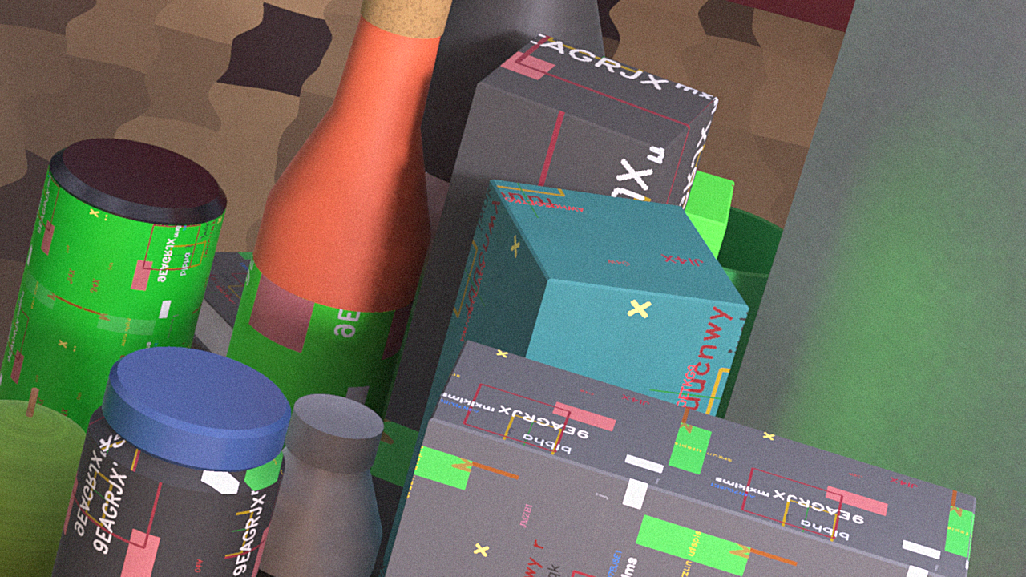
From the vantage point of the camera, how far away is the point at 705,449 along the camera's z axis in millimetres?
1200

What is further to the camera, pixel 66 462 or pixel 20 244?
pixel 20 244

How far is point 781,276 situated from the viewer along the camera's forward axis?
1.498 m

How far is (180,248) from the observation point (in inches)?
56.70

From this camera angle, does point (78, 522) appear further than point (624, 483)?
Yes

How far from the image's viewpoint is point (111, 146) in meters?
1.472

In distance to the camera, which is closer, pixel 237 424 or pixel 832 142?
pixel 237 424

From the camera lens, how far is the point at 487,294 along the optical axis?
1.307m

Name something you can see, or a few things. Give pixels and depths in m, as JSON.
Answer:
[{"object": "can", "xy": [109, 269], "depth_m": 1.436}]

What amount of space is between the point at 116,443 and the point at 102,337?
0.207m

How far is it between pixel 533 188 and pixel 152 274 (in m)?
0.183

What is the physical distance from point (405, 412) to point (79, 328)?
133mm

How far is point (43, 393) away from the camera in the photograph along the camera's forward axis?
1460 millimetres

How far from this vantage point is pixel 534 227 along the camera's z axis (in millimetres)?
1290

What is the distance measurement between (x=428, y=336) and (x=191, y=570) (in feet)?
0.554

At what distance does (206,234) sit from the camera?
1448 mm

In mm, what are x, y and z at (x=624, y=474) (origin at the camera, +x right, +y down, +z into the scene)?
(32, 54, 1169)

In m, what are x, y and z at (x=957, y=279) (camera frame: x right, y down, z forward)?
(0.154, -0.003, 1.394)
